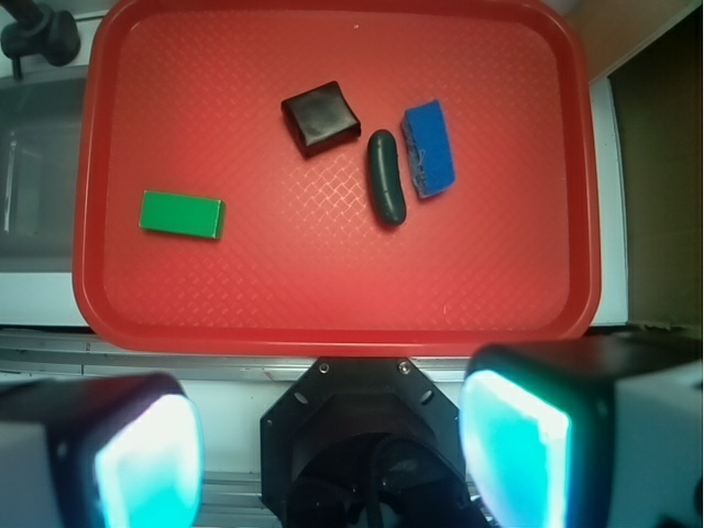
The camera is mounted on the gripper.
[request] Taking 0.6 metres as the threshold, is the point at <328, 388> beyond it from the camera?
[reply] no
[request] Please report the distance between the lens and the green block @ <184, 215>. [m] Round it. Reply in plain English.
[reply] The green block @ <184, 215> has a depth from the camera of 0.26 metres.
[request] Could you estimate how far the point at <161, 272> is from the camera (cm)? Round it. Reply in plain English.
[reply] The estimated depth of the point at <161, 272> from the camera is 28 centimetres.
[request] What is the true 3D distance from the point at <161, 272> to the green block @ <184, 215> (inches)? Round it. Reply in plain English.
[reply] Measured point to point, the point at <161, 272> and the green block @ <184, 215> are 2 inches apart.
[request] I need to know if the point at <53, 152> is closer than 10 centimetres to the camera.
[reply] no
